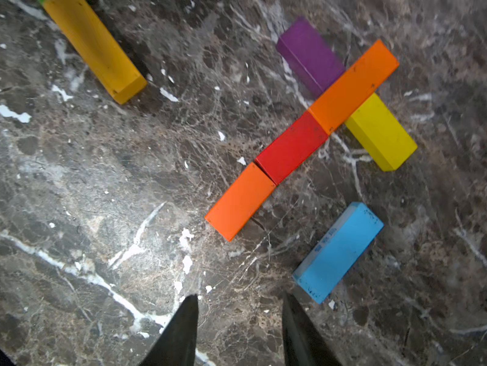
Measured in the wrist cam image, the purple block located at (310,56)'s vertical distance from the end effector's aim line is 10.3 cm up.
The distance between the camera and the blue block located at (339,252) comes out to 17.7 cm.
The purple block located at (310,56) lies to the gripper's right.
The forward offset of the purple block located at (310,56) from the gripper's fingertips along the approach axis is 14.4 cm.
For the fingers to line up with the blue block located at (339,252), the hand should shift 8.8 cm to the right.
